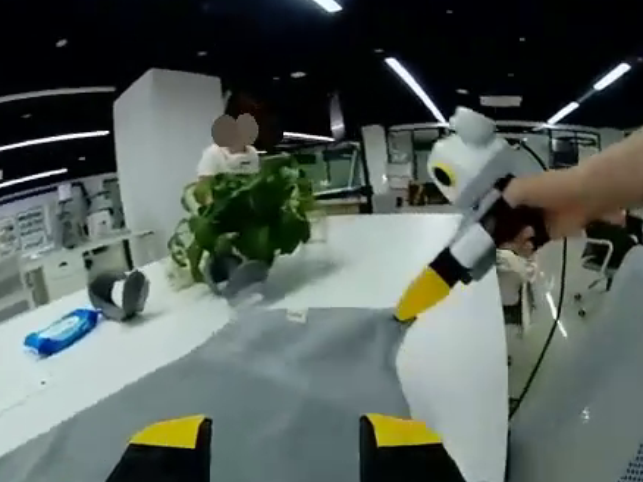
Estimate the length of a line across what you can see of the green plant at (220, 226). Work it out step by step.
True size ~ 38.4 cm
Edge pixels: (169, 240), (314, 201)
Size in the image = sqrt((314 - 169)**2 + (240 - 201)**2) = 150 px
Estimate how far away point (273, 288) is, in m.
0.689
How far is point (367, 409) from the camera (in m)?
0.288
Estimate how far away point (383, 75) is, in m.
3.848
